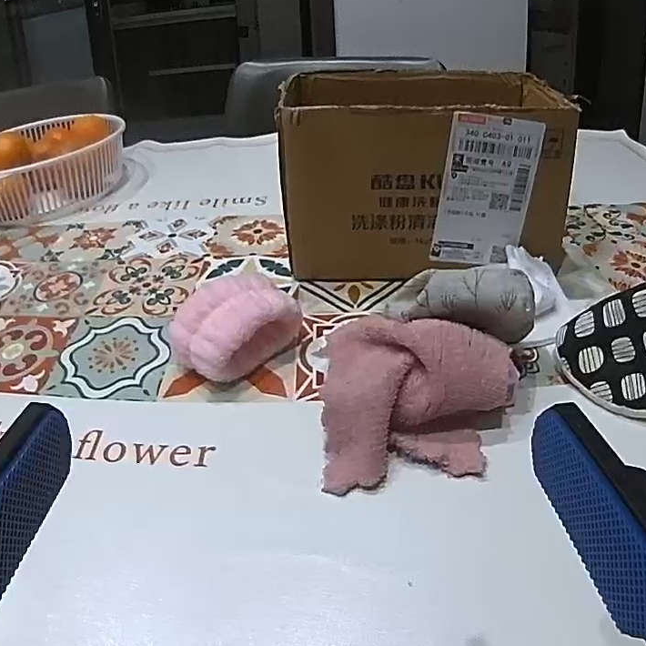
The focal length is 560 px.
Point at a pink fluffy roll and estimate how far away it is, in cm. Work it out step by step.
Position in the image: (233, 331)
Opposite edges: (176, 363), (283, 290)
Apparent span = sqrt((283 - 176)^2 + (363 - 290)^2) = 130 px
Actual span: about 8.6 cm
Depth = focal length * actual span / apparent span = 560 * 8.6 / 130 = 37.0 cm
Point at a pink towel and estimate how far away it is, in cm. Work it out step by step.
Position in the image: (413, 395)
Opposite edges: (418, 318), (421, 463)
Apparent span = sqrt((421 - 418)^2 + (463 - 318)^2) = 145 px
Actual span: about 8.2 cm
Depth = focal length * actual span / apparent span = 560 * 8.2 / 145 = 31.7 cm
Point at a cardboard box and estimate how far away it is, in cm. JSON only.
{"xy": [427, 172], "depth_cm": 40.9}
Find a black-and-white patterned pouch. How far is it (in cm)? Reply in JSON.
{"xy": [629, 358], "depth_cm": 29.7}
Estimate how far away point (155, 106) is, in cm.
350.8
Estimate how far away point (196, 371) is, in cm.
37.3
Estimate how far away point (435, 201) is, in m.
0.42
